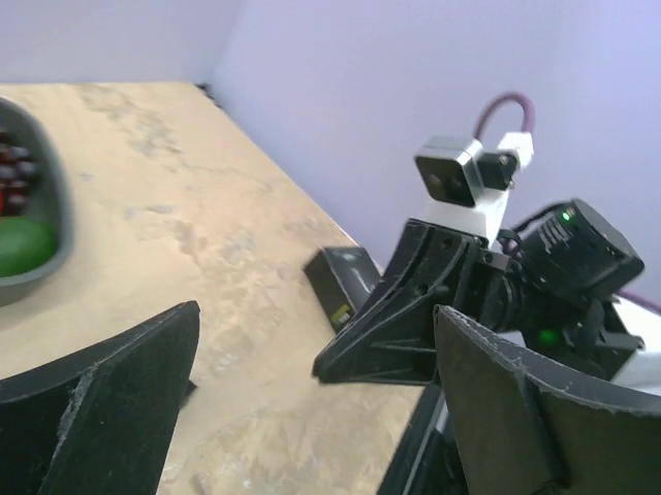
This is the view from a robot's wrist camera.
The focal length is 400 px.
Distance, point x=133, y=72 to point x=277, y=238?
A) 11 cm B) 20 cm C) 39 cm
C) 39 cm

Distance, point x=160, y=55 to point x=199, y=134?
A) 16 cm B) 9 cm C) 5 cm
A) 16 cm

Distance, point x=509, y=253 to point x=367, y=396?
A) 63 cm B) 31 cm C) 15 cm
B) 31 cm

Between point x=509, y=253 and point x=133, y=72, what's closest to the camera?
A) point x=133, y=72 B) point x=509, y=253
B) point x=509, y=253

